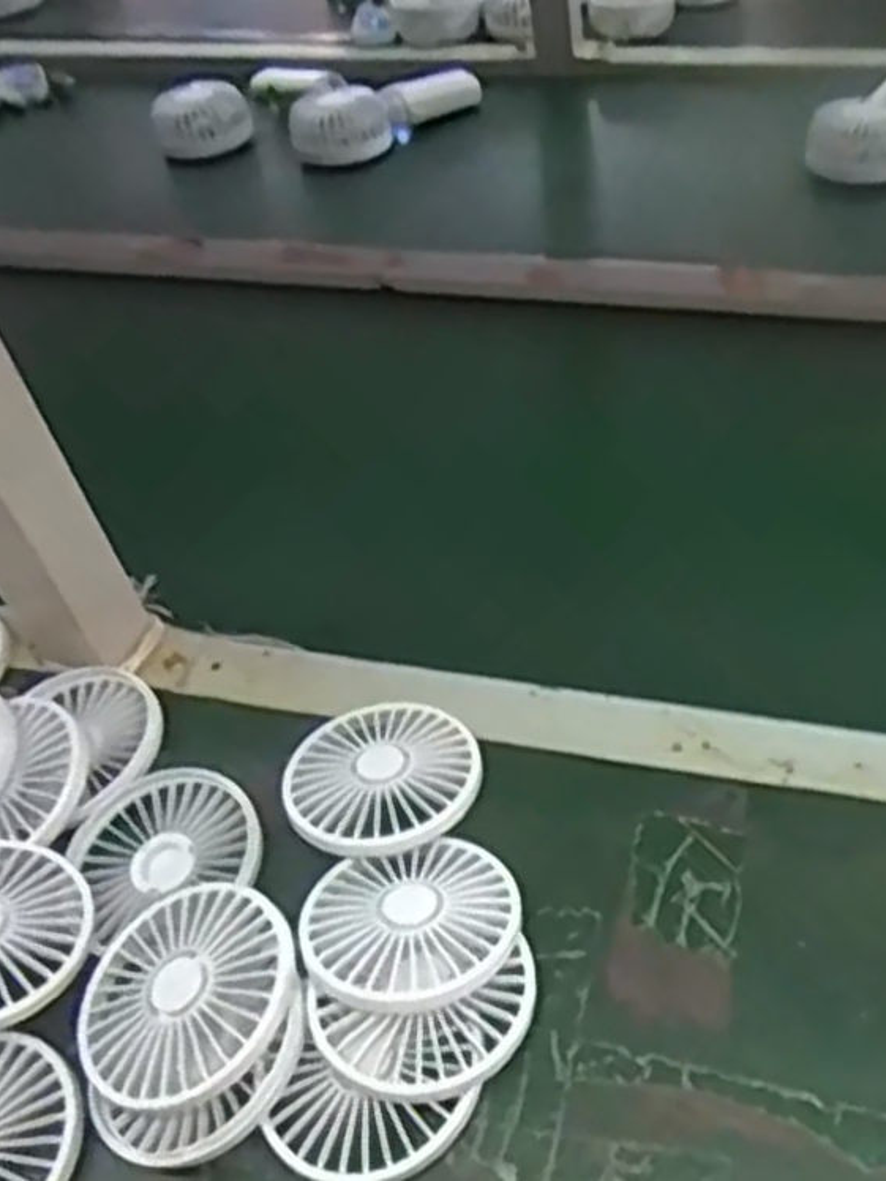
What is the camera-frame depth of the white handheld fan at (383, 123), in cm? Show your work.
Edge pixels: (287, 132), (481, 103)
True size across the view ≈ 18.4 cm
Size in the image = √((481 − 287)² + (132 − 103)²) = 196 px
Focal length ≈ 1110 px
Distance from the camera = focal length × true size / size in the image = 1110 × 18.4 / 196 = 104.2 cm
